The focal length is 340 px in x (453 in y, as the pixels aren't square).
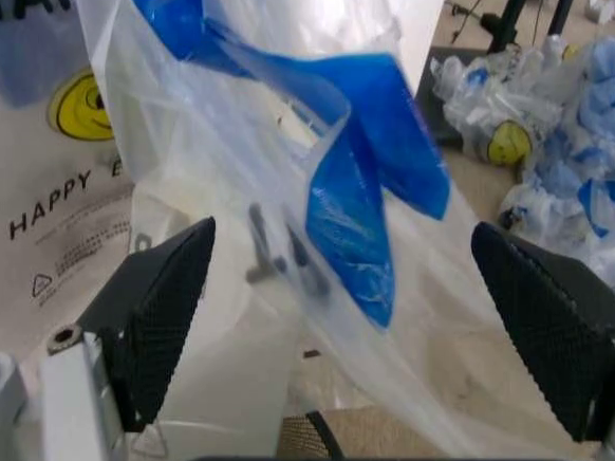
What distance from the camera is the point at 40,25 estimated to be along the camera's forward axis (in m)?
0.236

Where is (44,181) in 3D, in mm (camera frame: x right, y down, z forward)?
(-216, -30, 288)

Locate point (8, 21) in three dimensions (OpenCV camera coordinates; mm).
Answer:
(-190, -100, 224)

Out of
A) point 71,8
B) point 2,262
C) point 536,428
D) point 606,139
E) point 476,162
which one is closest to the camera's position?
point 71,8

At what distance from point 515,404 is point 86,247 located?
666 millimetres

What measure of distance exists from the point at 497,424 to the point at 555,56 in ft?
2.803

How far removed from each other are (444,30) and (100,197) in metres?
1.647

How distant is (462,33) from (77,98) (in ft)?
5.598

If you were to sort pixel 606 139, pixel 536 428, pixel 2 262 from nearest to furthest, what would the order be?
pixel 2 262, pixel 536 428, pixel 606 139

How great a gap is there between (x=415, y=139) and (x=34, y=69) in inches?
10.47

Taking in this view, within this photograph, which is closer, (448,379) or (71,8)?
(71,8)

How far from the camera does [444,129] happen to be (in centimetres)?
95.6

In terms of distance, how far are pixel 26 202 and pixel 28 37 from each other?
10.5 centimetres

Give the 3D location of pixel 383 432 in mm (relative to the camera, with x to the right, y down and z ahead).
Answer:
(120, 239, 538)

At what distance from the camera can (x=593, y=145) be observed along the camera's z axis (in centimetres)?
80.2

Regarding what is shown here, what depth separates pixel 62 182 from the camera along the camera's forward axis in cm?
29.9

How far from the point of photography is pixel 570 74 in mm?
912

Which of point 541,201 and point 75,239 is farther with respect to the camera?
point 541,201

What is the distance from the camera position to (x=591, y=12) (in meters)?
2.085

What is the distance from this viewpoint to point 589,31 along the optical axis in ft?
6.395

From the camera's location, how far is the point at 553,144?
0.896 metres

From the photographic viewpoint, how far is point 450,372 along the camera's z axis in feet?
1.998
